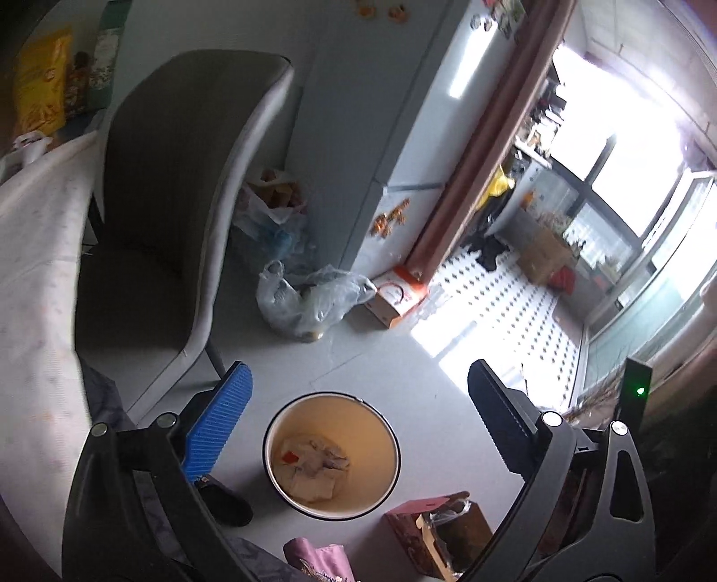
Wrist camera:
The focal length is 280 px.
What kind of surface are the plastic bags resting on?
They are resting on a smooth, light grey floor.
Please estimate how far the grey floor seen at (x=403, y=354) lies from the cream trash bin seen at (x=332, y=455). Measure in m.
Just about 0.620 metres.
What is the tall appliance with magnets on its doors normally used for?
It is normally used for keeping food and drinks cold.
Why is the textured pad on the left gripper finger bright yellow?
It isn't yellow; it's blue.
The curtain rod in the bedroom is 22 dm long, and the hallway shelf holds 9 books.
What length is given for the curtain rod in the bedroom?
22 dm
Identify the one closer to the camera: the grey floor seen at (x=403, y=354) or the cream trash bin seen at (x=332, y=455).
The cream trash bin.
